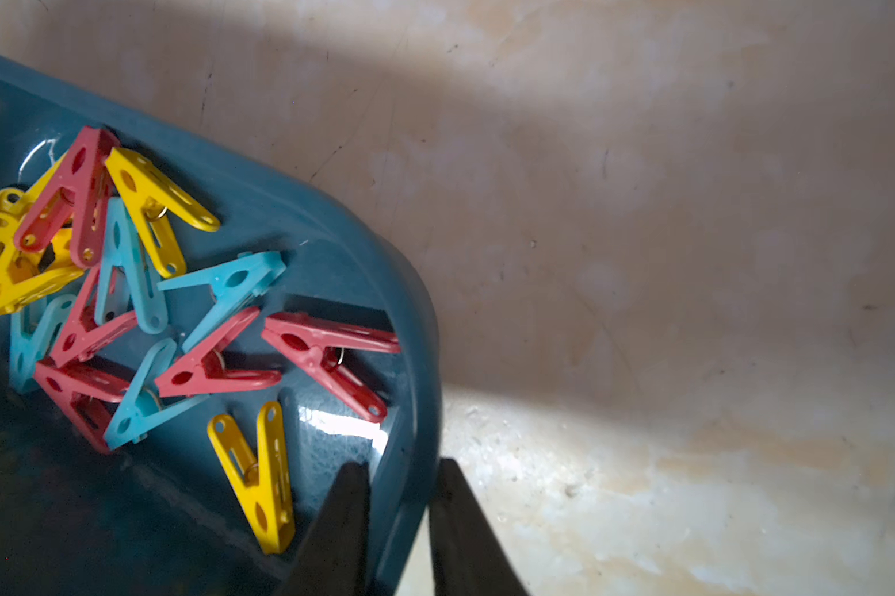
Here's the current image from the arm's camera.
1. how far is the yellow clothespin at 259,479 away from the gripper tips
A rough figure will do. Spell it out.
nine centimetres
